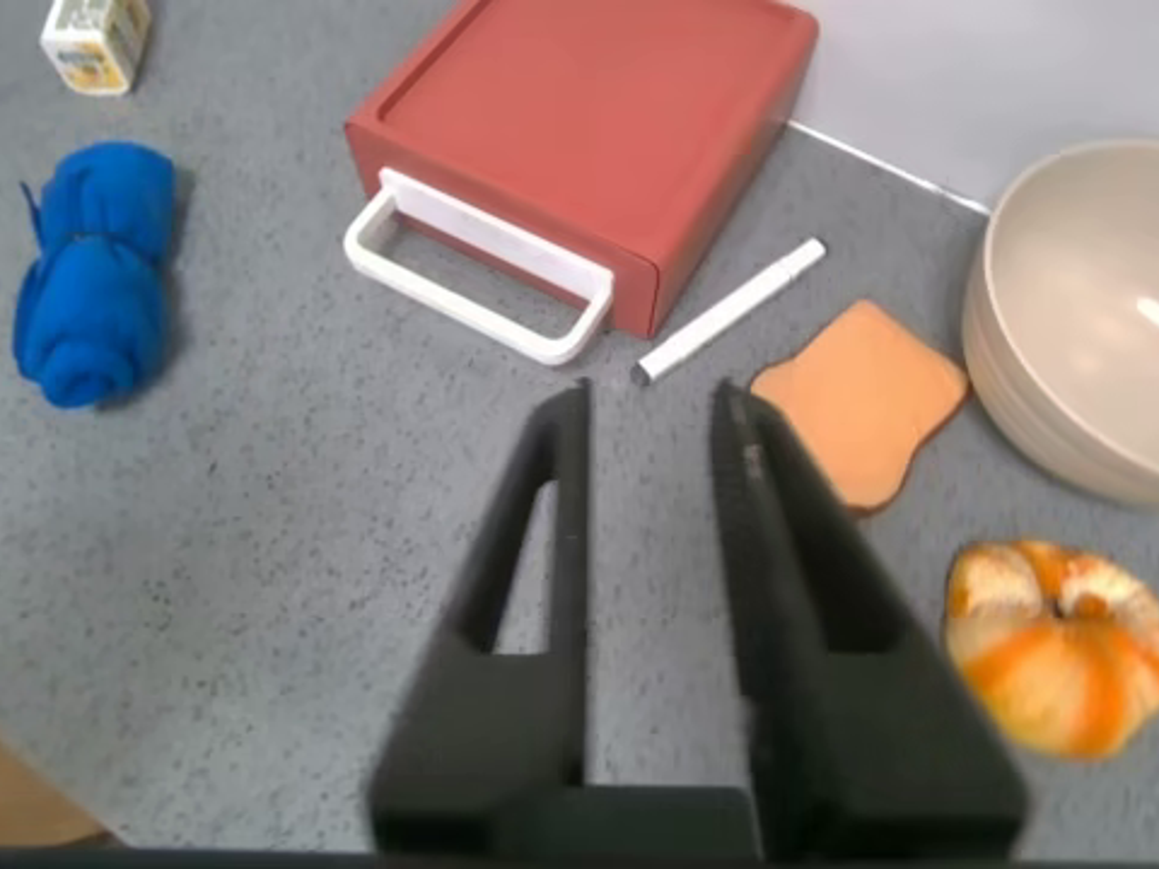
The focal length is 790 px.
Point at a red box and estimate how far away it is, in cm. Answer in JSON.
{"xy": [583, 112], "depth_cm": 44.0}
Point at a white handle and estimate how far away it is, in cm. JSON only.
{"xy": [411, 196], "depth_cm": 44.1}
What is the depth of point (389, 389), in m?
0.446
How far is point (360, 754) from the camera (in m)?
0.367
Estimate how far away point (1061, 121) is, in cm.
44.4
